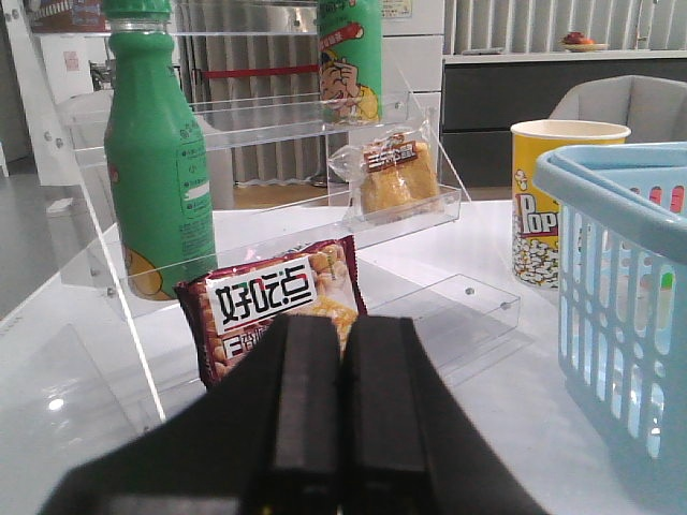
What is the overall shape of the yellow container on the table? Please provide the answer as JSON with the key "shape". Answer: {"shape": "cylindrical"}
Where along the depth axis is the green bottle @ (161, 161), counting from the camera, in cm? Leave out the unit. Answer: 34.5
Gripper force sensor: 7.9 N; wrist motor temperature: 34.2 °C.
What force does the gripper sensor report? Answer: 7.9 N
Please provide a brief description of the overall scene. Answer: A transparent tiered stand on a white table holds several packaged items, including a green bottle and a maroon packet. Other containers stand on the table to the right, and cabinets and a pale chair are visible in the background. Dark gripper fingers extend into the view from the bottom edge.
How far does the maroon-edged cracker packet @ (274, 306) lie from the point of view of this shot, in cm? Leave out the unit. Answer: 36.8
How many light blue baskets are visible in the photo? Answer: There is one light blue basket visible.
